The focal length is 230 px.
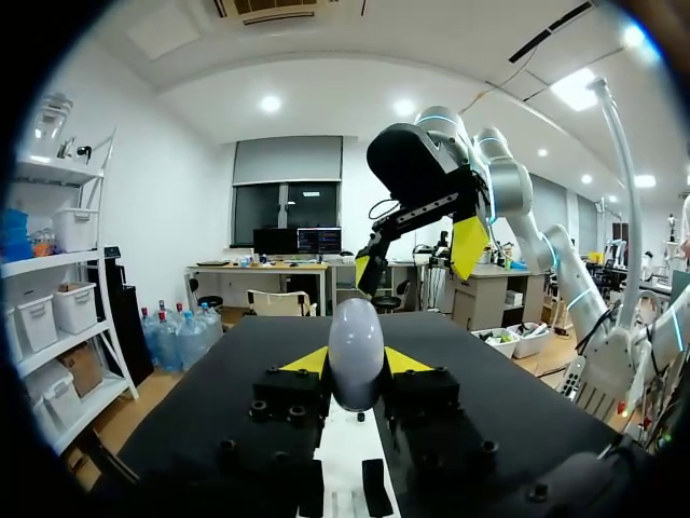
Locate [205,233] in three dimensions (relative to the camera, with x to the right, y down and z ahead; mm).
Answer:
(-2012, -401, 2552)

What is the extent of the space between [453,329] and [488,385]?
0.280 m

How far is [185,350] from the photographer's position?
1233mm

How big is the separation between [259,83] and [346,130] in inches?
56.49

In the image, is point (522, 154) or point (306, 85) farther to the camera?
point (522, 154)

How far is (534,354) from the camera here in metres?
1.392

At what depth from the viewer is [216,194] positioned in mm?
2741

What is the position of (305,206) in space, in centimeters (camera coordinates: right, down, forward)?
(-69.0, -79.0, 303.6)

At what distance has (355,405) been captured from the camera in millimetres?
92

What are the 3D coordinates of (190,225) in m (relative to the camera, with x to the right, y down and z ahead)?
(-1.986, -0.464, 2.179)

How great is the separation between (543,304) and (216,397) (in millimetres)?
3190

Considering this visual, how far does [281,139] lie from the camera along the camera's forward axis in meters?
2.842

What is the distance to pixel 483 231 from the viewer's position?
13.8 centimetres

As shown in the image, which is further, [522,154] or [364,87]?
[522,154]

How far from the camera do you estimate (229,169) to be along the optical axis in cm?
278.0

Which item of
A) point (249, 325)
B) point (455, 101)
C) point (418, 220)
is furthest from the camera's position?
point (455, 101)

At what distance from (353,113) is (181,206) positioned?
2256mm

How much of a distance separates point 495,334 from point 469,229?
1880 millimetres

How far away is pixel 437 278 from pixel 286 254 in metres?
1.868

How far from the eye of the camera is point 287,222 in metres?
3.036

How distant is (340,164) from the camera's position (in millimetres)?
2961

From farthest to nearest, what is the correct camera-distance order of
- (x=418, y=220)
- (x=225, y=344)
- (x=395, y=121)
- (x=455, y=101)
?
(x=395, y=121)
(x=455, y=101)
(x=225, y=344)
(x=418, y=220)

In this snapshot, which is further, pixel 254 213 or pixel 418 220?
pixel 254 213
